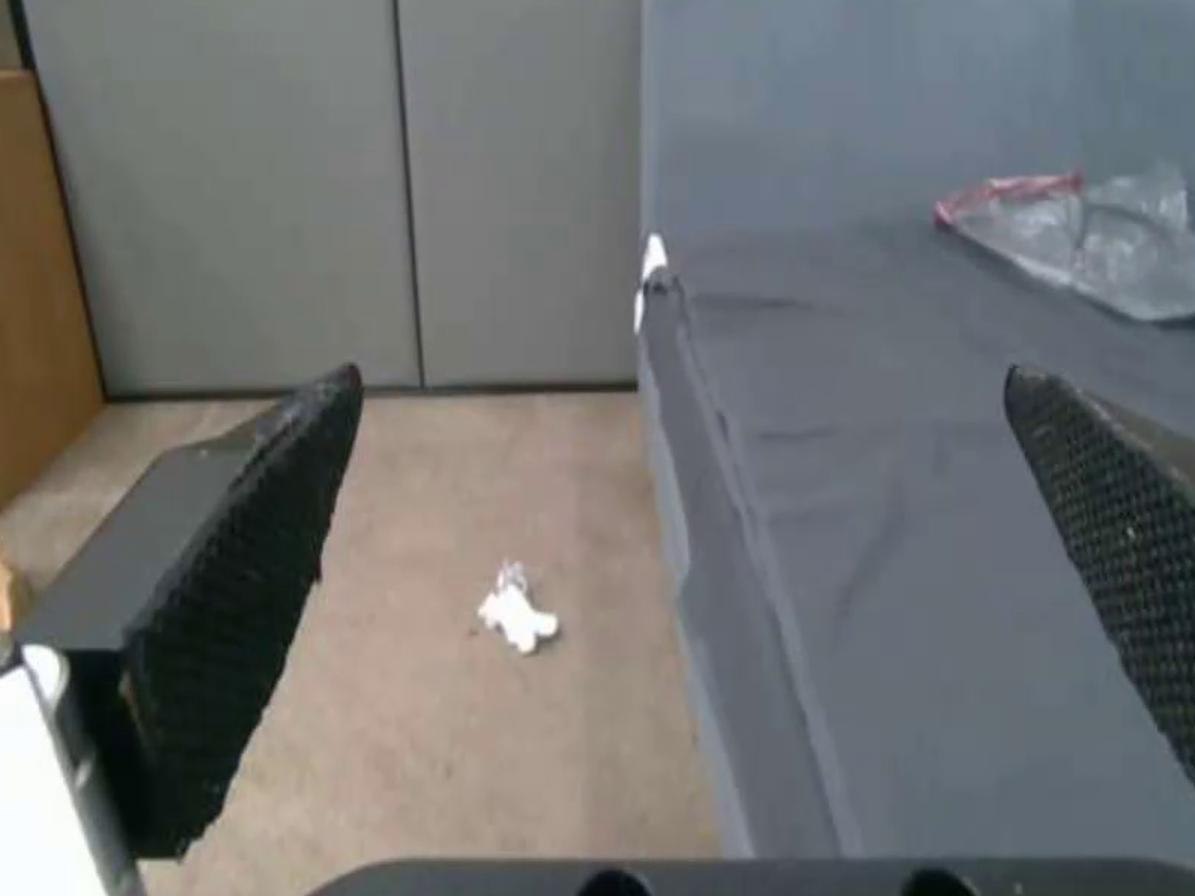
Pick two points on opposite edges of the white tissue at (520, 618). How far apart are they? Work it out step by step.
Physical span: about 9.1 cm
Endpoints: (496, 586), (538, 641)
Apparent span = sqrt((538 - 496)^2 + (641 - 586)^2) = 69 px
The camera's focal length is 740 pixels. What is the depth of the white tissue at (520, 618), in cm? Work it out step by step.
Distance = focal length * physical span / apparent span = 740 * 9.1 / 69 = 97.6 cm
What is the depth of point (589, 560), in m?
1.00
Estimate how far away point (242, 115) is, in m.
1.23
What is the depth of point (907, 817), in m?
0.30
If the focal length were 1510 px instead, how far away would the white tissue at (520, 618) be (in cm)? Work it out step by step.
Distance = focal length * physical span / apparent span = 1510 * 9.1 / 69 = 199.1 cm
